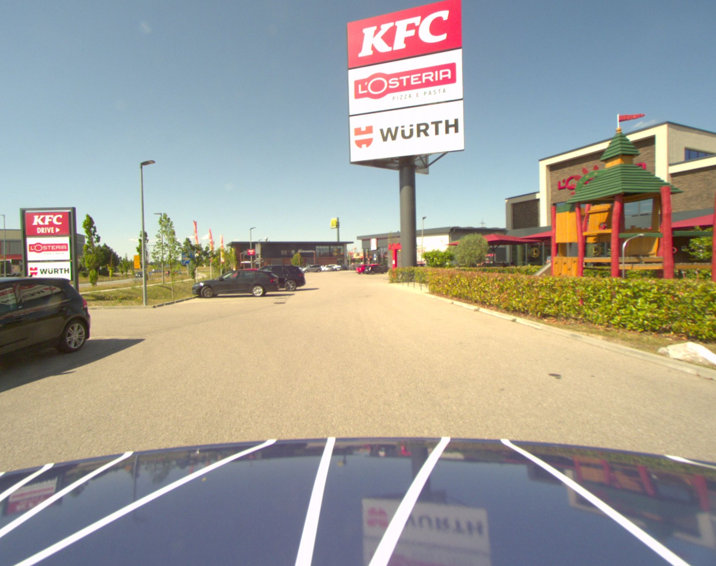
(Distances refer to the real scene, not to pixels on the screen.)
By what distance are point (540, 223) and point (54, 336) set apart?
3191cm

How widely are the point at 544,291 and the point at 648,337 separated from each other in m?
1.92

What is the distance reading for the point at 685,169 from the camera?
2105 centimetres

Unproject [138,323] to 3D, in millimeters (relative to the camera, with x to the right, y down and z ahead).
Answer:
(-6846, 1256, 10016)

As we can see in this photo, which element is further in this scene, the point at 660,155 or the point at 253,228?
the point at 253,228

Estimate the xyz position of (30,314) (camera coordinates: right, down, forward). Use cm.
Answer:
(-556, 54, 532)

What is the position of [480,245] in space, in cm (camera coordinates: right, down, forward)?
(609, -192, 1764)

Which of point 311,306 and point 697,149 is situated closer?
point 311,306

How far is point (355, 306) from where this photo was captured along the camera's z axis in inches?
536

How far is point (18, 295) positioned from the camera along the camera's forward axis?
5.19m

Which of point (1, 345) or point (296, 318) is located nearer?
point (1, 345)

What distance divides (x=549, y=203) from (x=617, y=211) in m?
20.9

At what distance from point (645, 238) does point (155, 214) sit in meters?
35.8

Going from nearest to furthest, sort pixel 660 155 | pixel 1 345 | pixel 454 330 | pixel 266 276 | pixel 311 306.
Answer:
pixel 1 345 < pixel 454 330 < pixel 311 306 < pixel 266 276 < pixel 660 155

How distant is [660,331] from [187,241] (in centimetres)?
3003

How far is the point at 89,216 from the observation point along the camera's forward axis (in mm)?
26804

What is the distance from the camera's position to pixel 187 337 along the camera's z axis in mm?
8103

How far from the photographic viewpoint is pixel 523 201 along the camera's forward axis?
30.4 m

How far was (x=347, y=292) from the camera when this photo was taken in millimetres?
20319

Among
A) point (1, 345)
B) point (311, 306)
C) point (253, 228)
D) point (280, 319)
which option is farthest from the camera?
point (253, 228)

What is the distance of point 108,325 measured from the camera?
32.1 feet

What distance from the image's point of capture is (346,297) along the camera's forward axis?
17.3 meters

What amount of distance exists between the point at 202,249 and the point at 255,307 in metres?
19.1
